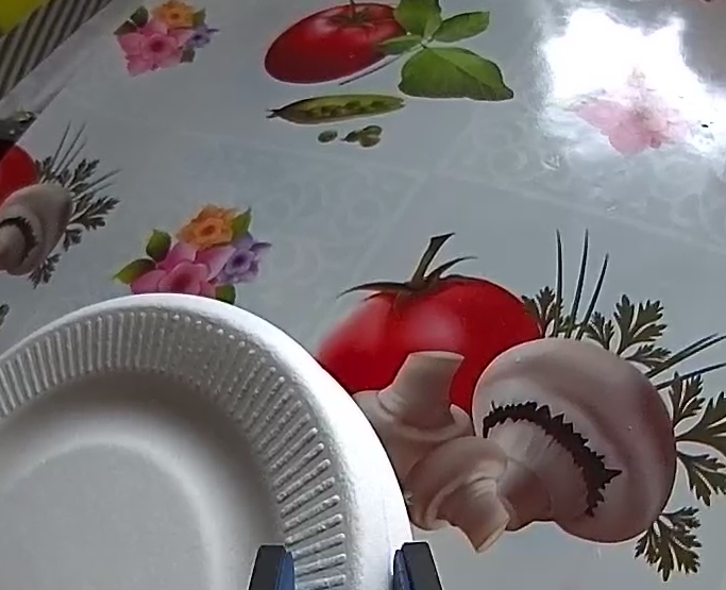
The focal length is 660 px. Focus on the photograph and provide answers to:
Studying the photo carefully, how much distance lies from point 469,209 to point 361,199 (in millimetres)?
37

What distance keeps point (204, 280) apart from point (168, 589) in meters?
0.11

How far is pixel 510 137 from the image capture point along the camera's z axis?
0.22 m

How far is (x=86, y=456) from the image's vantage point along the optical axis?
0.541 feet

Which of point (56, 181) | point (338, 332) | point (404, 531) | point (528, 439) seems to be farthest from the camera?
point (56, 181)

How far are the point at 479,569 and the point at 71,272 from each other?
195 millimetres

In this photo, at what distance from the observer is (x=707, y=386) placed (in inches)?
5.81

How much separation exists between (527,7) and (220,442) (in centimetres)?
23.1

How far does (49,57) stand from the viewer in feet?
1.37

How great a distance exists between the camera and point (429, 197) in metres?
0.21

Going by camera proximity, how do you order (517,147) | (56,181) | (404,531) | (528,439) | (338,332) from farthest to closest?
(56,181) → (517,147) → (338,332) → (528,439) → (404,531)

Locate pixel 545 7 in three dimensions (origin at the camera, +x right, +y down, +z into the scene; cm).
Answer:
(8.1, -13.1, 26.7)

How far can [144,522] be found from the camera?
0.484 ft

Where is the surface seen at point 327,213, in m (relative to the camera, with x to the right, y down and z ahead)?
(-0.012, -0.028, 0.220)

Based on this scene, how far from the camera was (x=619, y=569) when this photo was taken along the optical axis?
12.8 centimetres

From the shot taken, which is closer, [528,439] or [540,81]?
[528,439]

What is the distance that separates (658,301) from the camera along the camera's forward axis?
0.17 metres

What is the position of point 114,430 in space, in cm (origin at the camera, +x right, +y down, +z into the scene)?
(-6.8, 3.5, 16.6)

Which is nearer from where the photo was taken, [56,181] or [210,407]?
[210,407]

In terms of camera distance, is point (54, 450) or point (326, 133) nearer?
point (54, 450)

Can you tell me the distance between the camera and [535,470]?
0.485 ft

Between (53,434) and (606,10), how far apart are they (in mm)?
271

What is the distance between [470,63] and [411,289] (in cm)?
11.5
